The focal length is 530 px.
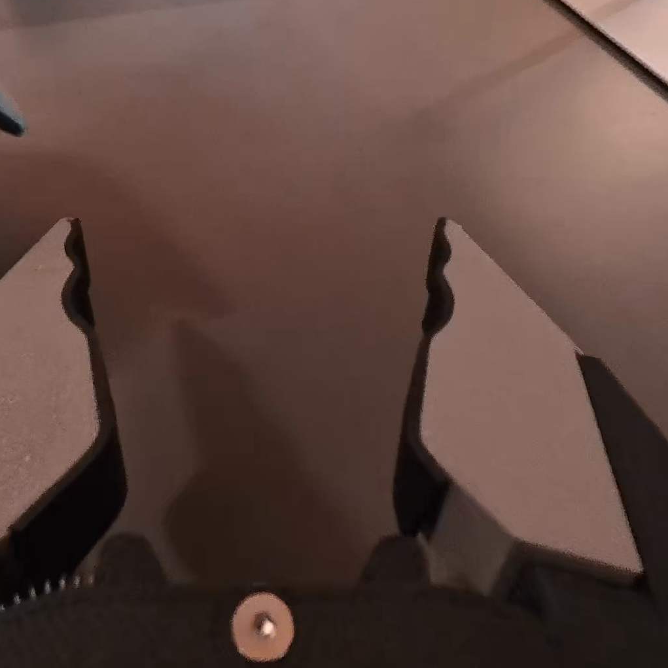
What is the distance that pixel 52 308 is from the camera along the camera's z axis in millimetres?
90

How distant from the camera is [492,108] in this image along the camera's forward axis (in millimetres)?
237

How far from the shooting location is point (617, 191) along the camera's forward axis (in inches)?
9.02

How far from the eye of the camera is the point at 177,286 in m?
0.181

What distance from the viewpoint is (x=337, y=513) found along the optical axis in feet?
0.540

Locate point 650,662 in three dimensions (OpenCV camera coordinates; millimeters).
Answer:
(29, 31, 61)

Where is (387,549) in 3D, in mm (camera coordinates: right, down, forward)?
(5, 23, 64)

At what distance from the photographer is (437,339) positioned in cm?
9.5

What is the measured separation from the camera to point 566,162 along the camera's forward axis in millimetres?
231

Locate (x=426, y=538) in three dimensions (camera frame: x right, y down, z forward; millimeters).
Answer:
(12, 27, 80)

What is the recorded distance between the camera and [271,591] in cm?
15.4

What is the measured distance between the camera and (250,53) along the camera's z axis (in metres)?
0.228
